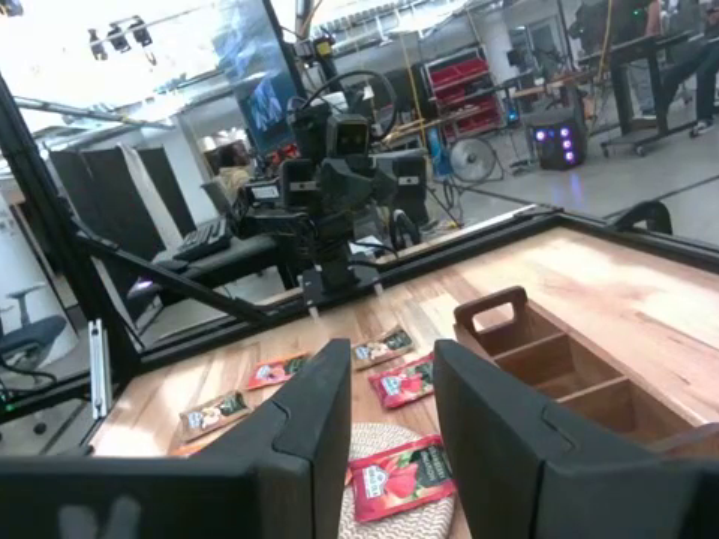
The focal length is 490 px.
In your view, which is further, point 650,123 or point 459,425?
point 650,123

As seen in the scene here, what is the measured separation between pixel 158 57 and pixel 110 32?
38.5cm

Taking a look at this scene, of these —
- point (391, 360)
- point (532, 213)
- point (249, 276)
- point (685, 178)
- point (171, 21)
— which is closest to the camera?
point (391, 360)

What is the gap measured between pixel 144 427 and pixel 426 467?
1.262 ft

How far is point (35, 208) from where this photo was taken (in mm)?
674

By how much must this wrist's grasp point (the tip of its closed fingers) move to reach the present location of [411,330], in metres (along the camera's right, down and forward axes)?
(0.055, 0.056, 0.492)

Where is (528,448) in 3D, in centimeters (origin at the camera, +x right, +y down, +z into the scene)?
(2.2, 2.3, 6.3)

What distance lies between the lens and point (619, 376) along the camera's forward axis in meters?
0.325

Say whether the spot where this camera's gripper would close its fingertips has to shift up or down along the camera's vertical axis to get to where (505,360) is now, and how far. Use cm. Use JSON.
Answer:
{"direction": "down", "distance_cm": 5.3}

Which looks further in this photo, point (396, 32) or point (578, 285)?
point (396, 32)

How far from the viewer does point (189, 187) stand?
4.378 m

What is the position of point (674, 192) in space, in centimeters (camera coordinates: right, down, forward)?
(207.1, -50.6, 324.0)

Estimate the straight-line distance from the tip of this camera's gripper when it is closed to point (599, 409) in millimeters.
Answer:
262

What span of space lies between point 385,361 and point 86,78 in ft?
13.992

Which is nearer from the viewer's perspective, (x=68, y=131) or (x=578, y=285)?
(x=578, y=285)

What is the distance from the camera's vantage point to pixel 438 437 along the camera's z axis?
1.237ft

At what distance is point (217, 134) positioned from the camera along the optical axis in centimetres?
421.6

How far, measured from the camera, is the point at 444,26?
4281mm

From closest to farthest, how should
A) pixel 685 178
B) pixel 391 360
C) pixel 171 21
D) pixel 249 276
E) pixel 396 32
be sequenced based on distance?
1. pixel 391 360
2. pixel 249 276
3. pixel 685 178
4. pixel 171 21
5. pixel 396 32

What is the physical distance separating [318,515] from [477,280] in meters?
0.640

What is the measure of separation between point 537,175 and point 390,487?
473.1cm

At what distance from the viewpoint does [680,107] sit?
162.61 inches

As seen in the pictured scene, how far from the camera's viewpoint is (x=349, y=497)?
34.9 cm

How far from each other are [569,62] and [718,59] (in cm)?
108.9

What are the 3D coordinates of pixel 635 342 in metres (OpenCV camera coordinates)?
(0.242, 0.064, 0.432)

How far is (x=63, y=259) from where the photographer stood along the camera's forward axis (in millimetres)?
693

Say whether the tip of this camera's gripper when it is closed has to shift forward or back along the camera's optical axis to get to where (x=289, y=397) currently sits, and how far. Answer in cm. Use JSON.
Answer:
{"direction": "back", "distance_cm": 3.3}
